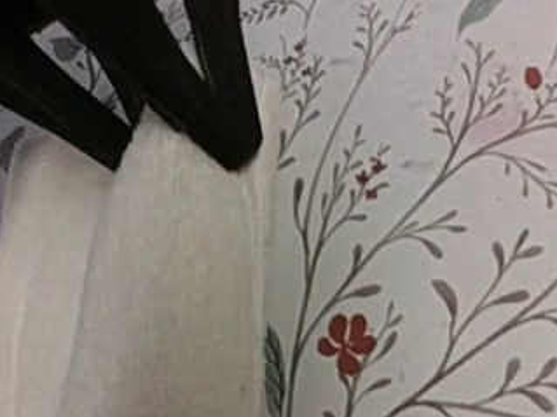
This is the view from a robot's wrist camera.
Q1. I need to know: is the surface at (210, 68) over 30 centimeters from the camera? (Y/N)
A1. N

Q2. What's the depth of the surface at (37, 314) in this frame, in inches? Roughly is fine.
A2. about 7 inches

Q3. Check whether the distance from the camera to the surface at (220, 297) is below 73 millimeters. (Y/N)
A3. N

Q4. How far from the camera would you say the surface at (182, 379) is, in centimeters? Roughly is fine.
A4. about 12 centimeters

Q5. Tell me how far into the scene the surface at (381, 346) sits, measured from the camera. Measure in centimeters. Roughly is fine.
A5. about 14 centimeters

